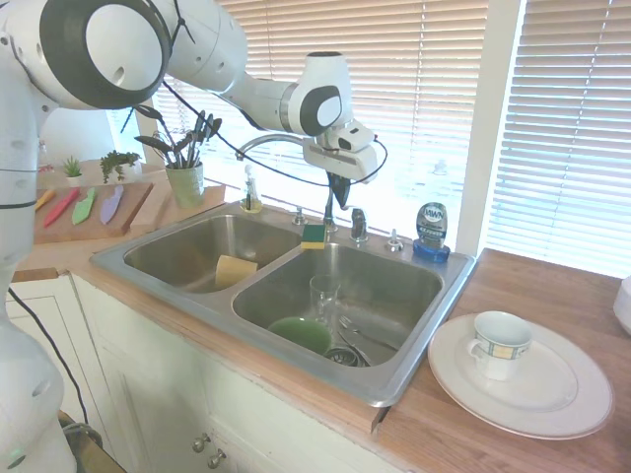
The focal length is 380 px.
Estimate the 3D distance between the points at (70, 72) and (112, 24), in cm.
5.4
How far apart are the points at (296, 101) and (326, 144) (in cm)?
14.4
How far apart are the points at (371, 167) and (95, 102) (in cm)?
54.3
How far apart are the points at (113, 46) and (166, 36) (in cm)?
6.3
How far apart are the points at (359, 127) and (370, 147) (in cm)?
4.6
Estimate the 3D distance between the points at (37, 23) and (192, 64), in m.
0.166
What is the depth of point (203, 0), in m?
0.446
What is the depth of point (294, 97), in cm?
67.1
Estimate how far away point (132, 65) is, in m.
0.336
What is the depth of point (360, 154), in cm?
77.1
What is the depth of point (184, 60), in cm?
45.6
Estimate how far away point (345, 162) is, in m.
0.818
